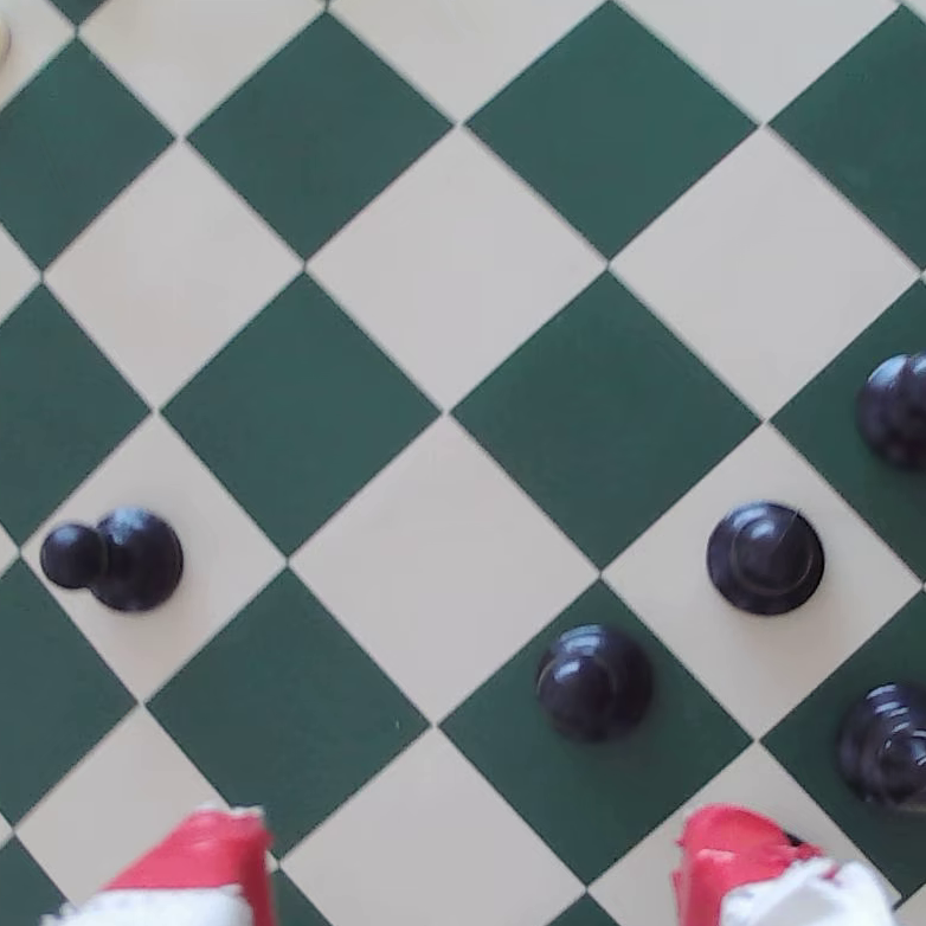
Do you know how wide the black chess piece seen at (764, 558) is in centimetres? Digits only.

1.8

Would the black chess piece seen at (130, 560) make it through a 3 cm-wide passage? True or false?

true

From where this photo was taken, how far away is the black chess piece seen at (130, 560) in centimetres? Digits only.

23.7

